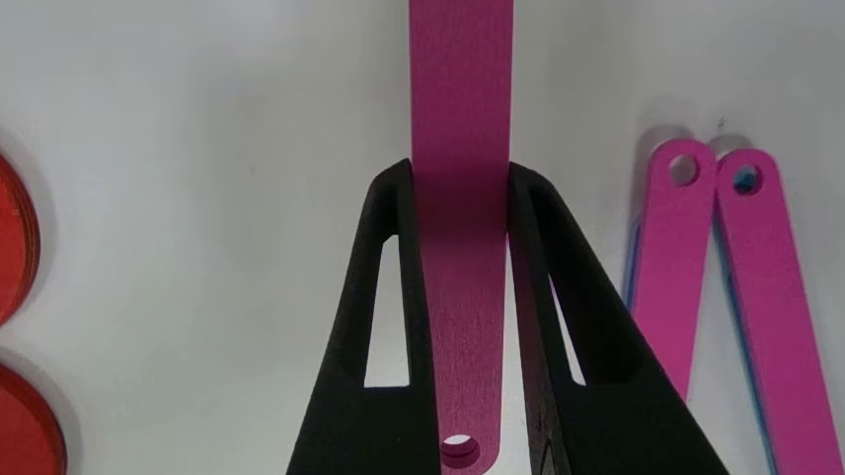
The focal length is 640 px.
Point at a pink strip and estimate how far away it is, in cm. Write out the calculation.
Position in the image: (461, 59)
Endpoints: (412, 171), (507, 171)
Size in pixels = 507 - 412 = 95 px
Actual size ≈ 1.8 cm
Distance from the camera = focal length × actual size / size in pixels = 640 × 1.8 / 95 = 12.1 cm
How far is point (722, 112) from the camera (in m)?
0.194
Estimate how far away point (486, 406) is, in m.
0.134
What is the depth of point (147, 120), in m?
0.185
